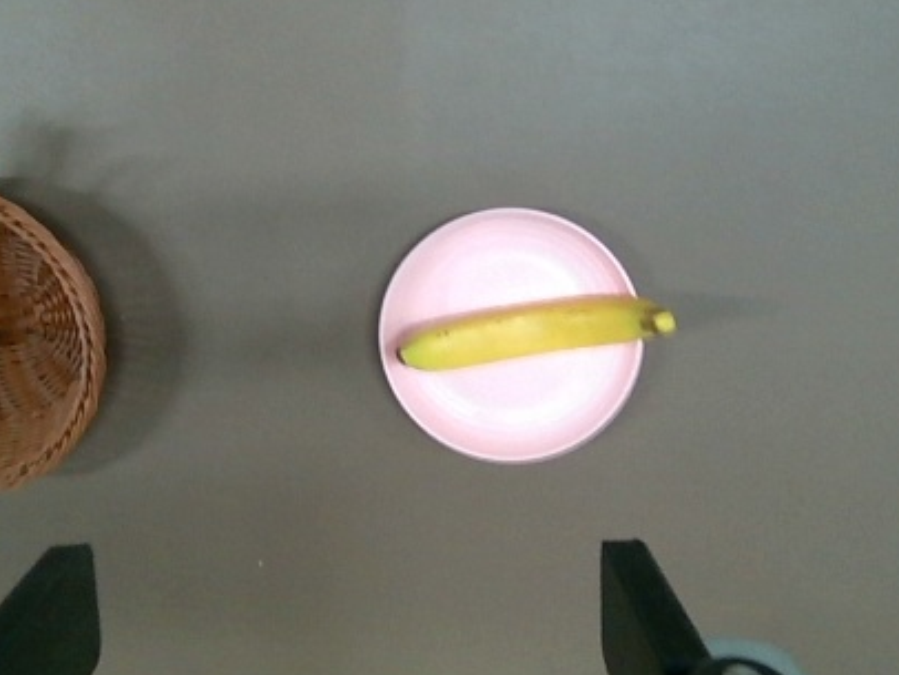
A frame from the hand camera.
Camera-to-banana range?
0.607 m
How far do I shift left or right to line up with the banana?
0.076 m to the right
